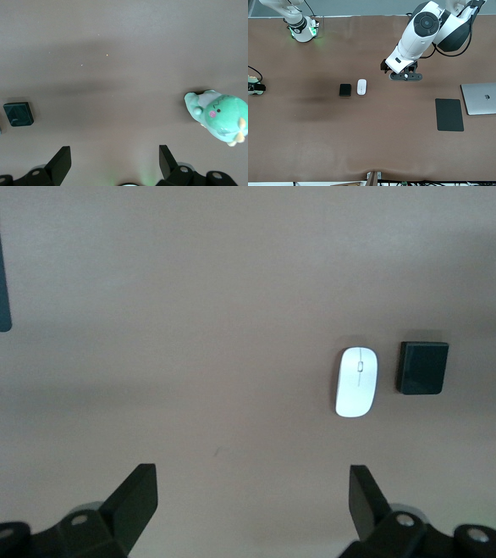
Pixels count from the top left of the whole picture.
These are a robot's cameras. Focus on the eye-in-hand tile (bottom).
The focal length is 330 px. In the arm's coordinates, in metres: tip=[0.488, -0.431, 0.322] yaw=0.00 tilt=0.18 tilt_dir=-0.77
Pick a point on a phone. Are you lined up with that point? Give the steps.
Phone: at (421, 369)
Spot straight below the gripper: (237, 354)
Offset right in the picture ≈ 0.289 m
Offset up in the picture ≈ -0.036 m
Picture right, in the arm's axes = (cos(yaw), sin(yaw)) = (cos(0.00), sin(0.00)) = (1.000, 0.000)
Picture up, in the arm's axes = (-sin(yaw), cos(yaw)) = (0.000, 1.000)
Move = offset right × picture right + offset up × picture up = 0.289 × (1.000, 0.000) + (-0.036) × (0.000, 1.000) = (0.289, -0.036) m
Goal = tip + move = (0.488, -0.431) + (0.289, -0.036) = (0.777, -0.467) m
Distance to move = √(0.289² + (-0.036)²) = 0.291 m
Lined up (within 0.02 m)? 0.291 ≥ 0.02, so no
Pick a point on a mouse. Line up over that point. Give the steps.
Mouse: at (356, 381)
Spot straight below the gripper: (237, 354)
Offset right in the picture ≈ 0.176 m
Offset up in the picture ≈ -0.045 m
Picture right, in the arm's axes = (cos(yaw), sin(yaw)) = (cos(0.00), sin(0.00)) = (1.000, 0.000)
Picture up, in the arm's axes = (-sin(yaw), cos(yaw)) = (0.000, 1.000)
Move = offset right × picture right + offset up × picture up = 0.176 × (1.000, 0.000) + (-0.045) × (0.000, 1.000) = (0.176, -0.045) m
Goal = tip + move = (0.488, -0.431) + (0.176, -0.045) = (0.664, -0.476) m
Distance to move = √(0.176² + (-0.045)²) = 0.182 m
Lined up before the move (within 0.02 m)? 0.182 ≥ 0.02, so no
